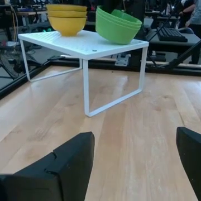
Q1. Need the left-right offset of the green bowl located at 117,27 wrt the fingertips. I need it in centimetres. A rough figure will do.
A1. 1 cm left

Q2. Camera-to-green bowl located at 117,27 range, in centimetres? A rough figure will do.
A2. 43 cm

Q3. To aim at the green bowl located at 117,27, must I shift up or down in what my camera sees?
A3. up

